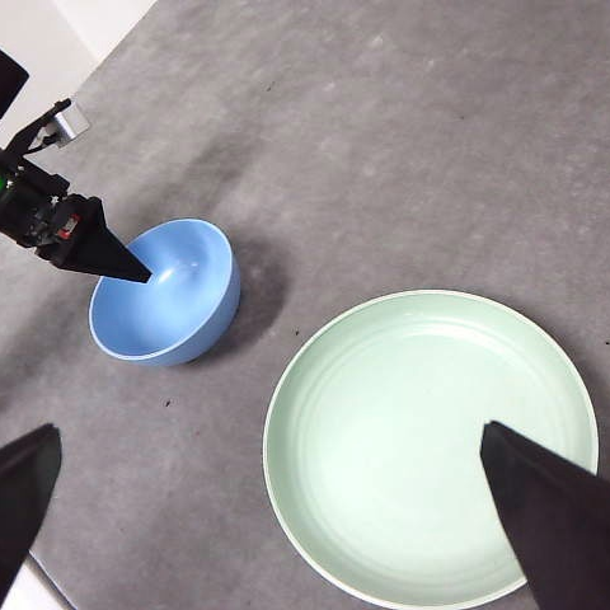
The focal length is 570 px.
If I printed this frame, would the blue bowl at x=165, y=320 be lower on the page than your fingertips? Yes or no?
no
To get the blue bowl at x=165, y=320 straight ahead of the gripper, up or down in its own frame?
down
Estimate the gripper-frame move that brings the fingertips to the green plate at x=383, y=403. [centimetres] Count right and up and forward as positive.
7.6, -13.3, 23.6
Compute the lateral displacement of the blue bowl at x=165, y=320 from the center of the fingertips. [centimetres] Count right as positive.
-9.3
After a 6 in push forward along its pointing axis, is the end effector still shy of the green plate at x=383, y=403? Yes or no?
yes
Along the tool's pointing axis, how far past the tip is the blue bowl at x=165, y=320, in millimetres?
364
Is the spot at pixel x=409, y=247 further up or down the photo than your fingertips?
up
